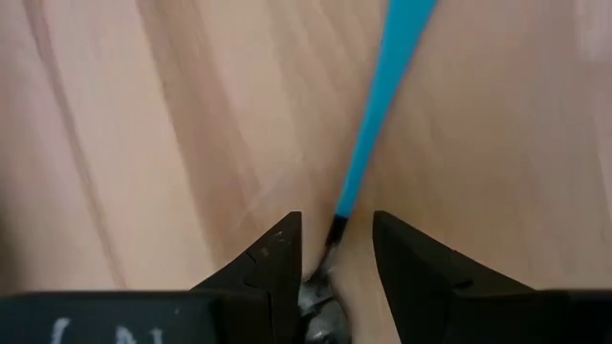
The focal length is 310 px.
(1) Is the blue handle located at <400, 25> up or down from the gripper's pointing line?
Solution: up
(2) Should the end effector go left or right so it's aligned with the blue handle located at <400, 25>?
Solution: right
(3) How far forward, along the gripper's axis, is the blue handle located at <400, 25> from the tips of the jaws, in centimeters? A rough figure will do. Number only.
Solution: 2
